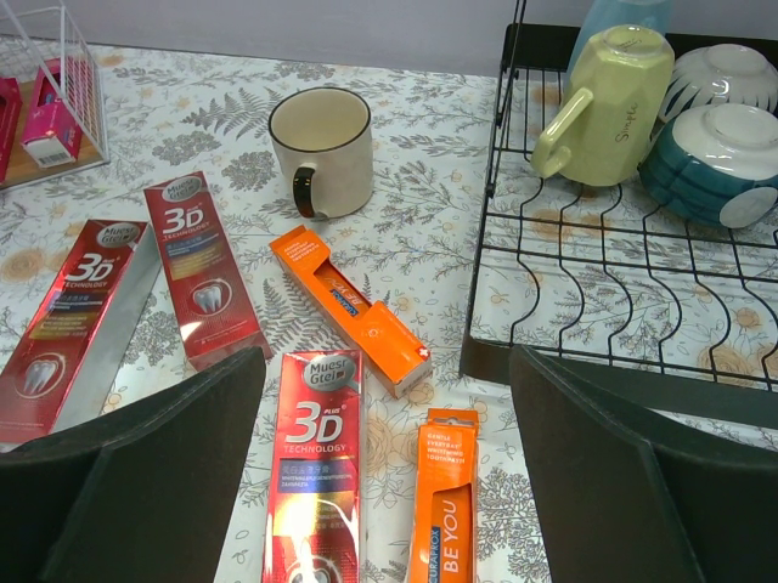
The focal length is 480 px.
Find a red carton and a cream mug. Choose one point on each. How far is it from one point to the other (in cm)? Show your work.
Red carton: at (212, 303), depth ≈ 36.4 cm
Cream mug: at (320, 126), depth ≈ 44.1 cm
Gap across the image ≈ 17.7 cm
Depth gap = 44.1 - 36.4 = 7.7 cm
Straight-line distance = √(gap across the image² + depth gap²) = √(17.7² + 7.7²) = 19.3 cm
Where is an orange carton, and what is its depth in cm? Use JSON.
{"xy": [444, 516], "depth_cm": 28.9}
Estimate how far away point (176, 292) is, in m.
0.370
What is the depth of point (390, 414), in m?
0.351
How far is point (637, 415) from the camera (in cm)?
8.9
